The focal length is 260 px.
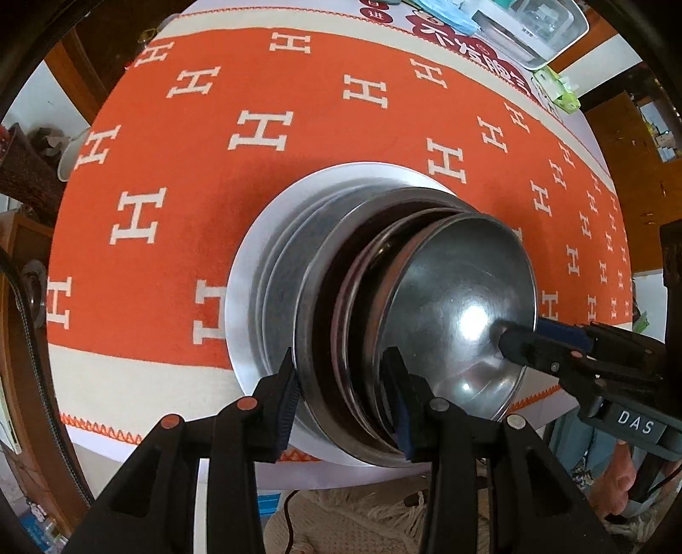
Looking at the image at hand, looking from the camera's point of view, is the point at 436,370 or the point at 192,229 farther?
the point at 192,229

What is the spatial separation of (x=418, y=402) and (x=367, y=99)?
0.254 m

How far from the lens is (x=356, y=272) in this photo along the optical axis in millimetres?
103

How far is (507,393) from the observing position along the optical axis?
12.4cm

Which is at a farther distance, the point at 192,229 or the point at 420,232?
the point at 192,229

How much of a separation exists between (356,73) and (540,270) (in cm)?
30.5

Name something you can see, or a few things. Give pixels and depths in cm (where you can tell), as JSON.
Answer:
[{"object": "green packet", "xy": [554, 89]}, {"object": "large steel bowl", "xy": [323, 272], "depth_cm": 10.8}, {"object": "clear plastic container", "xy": [532, 30]}, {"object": "small steel bowl", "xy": [451, 307], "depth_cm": 13.1}, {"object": "wide white plate", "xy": [242, 290], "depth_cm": 14.9}]

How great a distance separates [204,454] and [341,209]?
14.3cm

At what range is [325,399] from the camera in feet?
0.348

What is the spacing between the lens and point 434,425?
0.069m

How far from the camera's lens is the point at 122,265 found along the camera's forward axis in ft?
0.473

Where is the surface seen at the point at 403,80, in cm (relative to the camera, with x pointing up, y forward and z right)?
(23.6, 22.2, 7.3)

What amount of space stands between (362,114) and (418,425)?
0.241 meters

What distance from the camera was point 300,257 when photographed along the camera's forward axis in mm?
144

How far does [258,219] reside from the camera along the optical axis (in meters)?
0.154

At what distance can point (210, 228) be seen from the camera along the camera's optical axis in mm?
164

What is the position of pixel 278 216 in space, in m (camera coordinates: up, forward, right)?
(0.045, 0.158, -0.039)

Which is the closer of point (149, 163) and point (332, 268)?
point (332, 268)
